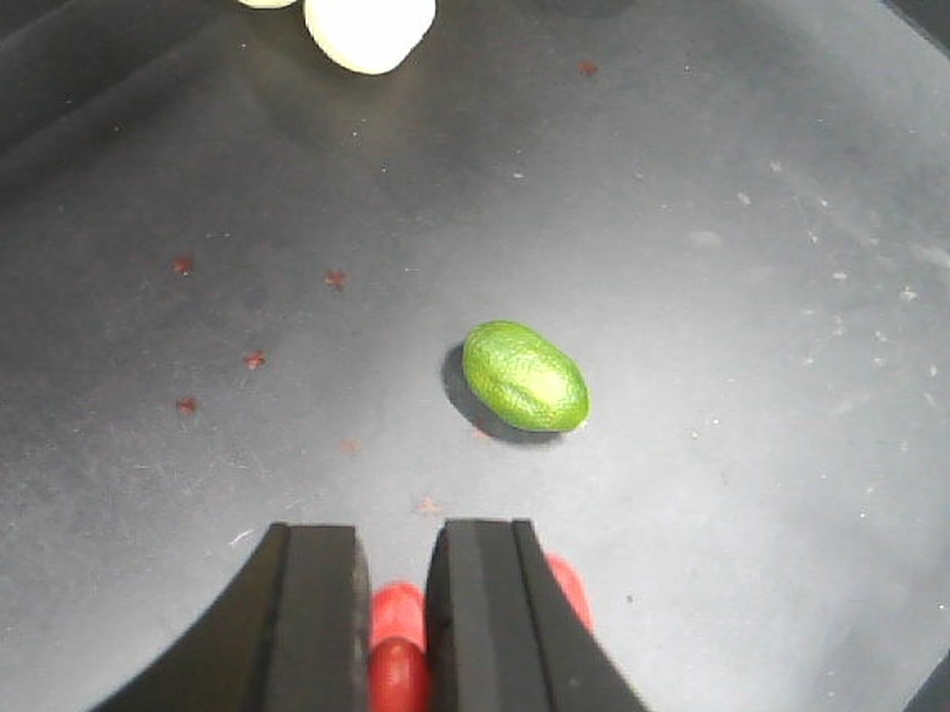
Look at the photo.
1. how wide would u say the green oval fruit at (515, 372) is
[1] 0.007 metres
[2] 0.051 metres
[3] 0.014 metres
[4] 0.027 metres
[2] 0.051 metres
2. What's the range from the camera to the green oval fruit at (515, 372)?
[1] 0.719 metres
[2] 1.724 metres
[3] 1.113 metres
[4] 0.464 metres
[4] 0.464 metres
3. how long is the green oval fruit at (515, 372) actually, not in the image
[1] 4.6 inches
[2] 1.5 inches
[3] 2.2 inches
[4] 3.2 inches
[4] 3.2 inches
